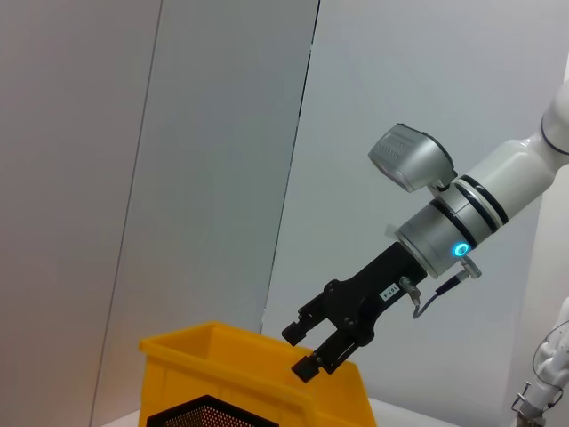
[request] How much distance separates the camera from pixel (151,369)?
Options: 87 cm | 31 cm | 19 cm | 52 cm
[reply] 52 cm
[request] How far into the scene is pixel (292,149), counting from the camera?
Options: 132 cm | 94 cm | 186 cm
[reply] 94 cm
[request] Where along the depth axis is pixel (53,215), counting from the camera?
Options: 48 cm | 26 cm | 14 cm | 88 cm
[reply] 48 cm
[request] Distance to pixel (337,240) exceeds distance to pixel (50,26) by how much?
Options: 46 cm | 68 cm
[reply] 46 cm
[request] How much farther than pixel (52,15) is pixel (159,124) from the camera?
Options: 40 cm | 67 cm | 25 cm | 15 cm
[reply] 15 cm
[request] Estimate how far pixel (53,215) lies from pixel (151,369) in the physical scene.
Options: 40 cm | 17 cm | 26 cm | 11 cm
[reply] 17 cm
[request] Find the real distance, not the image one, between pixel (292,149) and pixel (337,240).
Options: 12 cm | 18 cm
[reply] 18 cm
